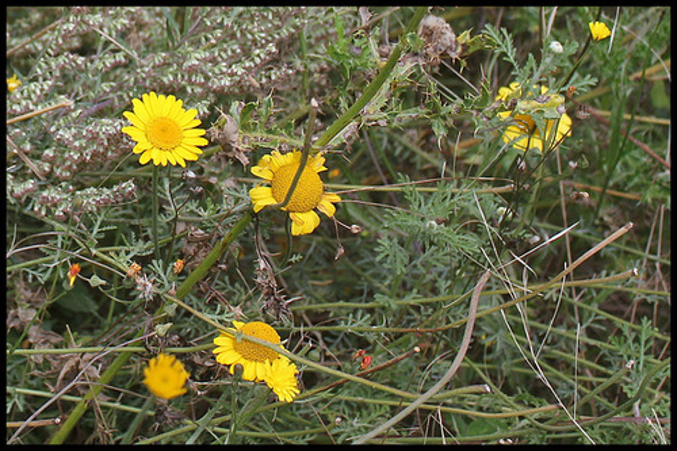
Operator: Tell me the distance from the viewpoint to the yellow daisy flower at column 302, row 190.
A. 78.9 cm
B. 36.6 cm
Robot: B
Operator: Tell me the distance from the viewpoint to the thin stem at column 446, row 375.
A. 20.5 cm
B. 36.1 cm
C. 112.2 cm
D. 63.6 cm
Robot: B
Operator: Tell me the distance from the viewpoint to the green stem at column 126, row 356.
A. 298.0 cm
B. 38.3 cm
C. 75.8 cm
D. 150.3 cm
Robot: B
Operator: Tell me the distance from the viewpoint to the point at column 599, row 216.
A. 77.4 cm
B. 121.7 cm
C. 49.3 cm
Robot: C
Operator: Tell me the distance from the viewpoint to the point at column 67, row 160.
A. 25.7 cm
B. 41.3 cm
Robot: B
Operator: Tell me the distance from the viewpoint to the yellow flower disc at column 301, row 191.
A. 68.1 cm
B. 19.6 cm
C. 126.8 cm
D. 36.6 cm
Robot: D
